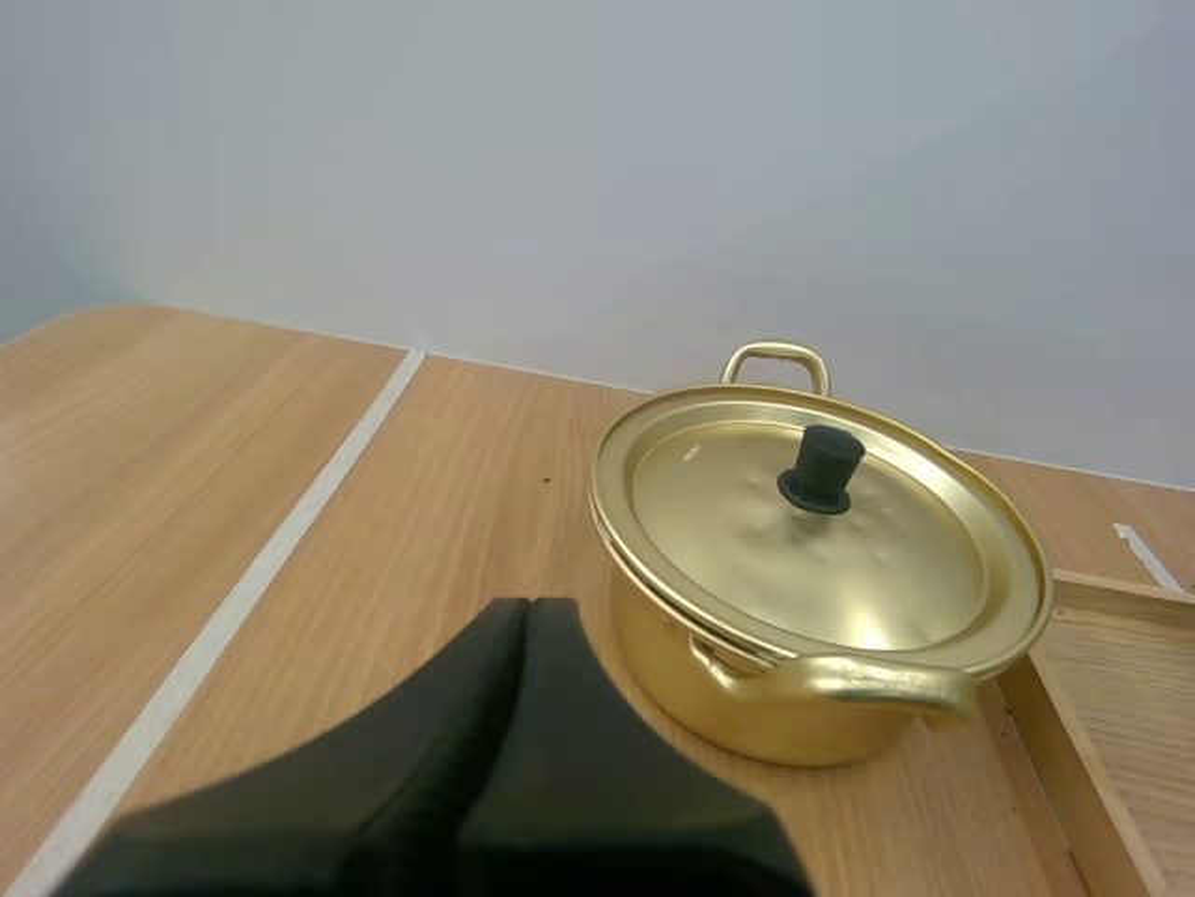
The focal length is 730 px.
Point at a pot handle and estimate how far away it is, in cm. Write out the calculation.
Location: (828, 677)
Edges: (701, 666), (974, 699)
Apparent size = sqrt((974 - 701)**2 + (699 - 666)**2) = 275 px
Actual size ~ 7.8 cm
Depth = focal length * actual size / apparent size = 730 * 7.8 / 275 = 20.7 cm
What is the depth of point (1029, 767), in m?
0.28
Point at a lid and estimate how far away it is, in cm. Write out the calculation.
Location: (869, 546)
Edges: (639, 406), (999, 666)
Apparent size = sqrt((999 - 639)**2 + (666 - 406)**2) = 444 px
Actual size ~ 16.7 cm
Depth = focal length * actual size / apparent size = 730 * 16.7 / 444 = 27.5 cm
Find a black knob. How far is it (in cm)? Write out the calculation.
Location: (831, 453)
Edges: (809, 511), (832, 428)
Apparent size = sqrt((832 - 809)**2 + (511 - 428)**2) = 86 px
Actual size ~ 3.2 cm
Depth = focal length * actual size / apparent size = 730 * 3.2 / 86 = 27.2 cm
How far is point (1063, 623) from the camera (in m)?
0.34
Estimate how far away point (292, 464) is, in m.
0.36
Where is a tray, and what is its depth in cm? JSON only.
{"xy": [1096, 699], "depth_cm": 29.9}
